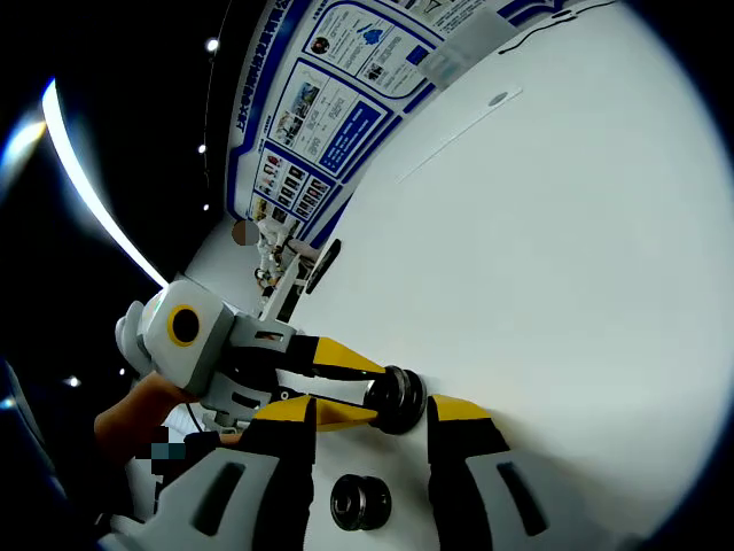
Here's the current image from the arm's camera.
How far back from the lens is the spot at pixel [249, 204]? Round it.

339 centimetres

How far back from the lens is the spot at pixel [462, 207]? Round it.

21 centimetres

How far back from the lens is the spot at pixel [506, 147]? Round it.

19 centimetres

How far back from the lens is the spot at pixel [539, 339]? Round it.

9 centimetres

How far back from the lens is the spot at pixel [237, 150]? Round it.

246 centimetres

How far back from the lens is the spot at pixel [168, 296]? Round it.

12 centimetres

